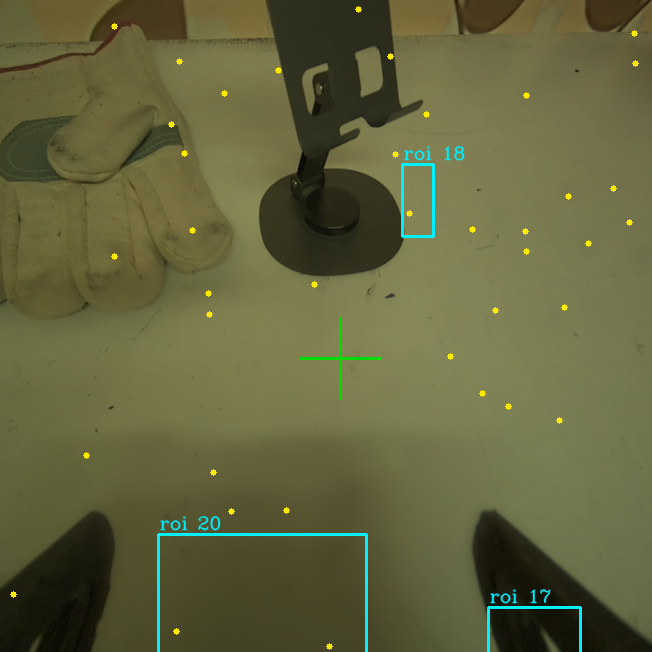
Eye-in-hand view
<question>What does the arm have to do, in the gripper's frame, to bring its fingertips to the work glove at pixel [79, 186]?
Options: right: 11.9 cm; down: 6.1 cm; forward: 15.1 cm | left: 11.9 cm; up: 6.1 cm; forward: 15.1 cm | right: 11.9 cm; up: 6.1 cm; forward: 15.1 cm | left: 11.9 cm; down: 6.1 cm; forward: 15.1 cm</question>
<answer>left: 11.9 cm; up: 6.1 cm; forward: 15.1 cm</answer>
